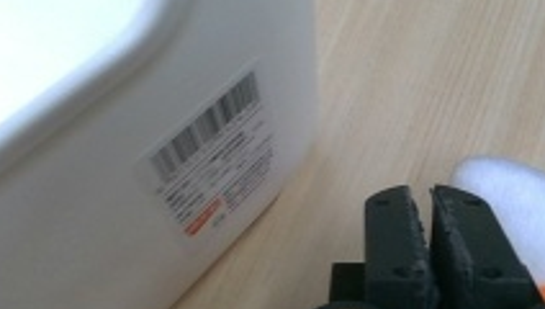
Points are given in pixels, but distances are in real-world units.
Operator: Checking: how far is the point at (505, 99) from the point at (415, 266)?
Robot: 12 cm
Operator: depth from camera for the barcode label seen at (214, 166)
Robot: 11 cm
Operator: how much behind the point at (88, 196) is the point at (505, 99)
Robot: 8 cm
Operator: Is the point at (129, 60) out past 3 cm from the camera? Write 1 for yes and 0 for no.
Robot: 1
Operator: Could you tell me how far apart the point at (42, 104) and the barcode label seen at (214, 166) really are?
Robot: 4 cm
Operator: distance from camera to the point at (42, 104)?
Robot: 8 cm
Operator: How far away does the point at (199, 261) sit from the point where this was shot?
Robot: 13 cm
